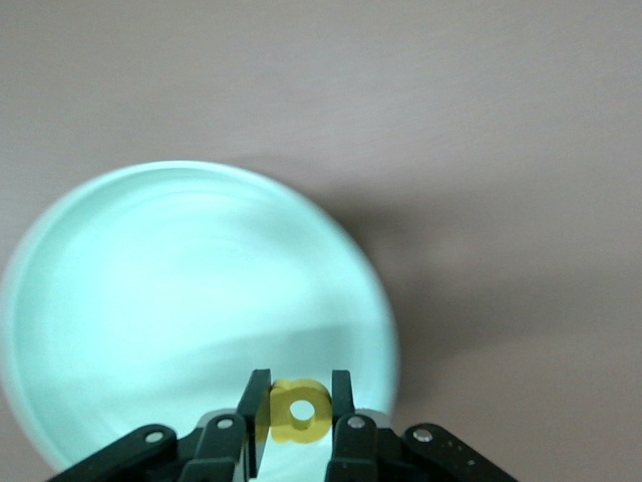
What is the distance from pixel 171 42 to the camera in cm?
19.2

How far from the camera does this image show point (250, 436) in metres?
0.12

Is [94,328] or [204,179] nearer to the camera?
[204,179]

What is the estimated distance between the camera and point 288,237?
0.629 ft

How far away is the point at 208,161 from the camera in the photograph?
0.659ft

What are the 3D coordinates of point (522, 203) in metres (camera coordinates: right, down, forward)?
(0.100, -0.021, 0.195)

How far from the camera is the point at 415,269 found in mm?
203

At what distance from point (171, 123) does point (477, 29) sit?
0.16 metres

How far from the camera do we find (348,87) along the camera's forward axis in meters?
0.19

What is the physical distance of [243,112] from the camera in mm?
196

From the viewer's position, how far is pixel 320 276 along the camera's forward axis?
0.640 feet

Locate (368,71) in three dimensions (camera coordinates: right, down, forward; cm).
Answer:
(2.2, -8.5, 18.9)

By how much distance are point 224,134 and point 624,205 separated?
8.05 inches

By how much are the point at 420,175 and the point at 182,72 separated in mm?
131

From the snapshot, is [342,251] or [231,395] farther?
[231,395]

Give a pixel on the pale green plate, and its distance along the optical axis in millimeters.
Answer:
(181, 301), 207 millimeters

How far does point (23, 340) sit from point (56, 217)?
7.0cm
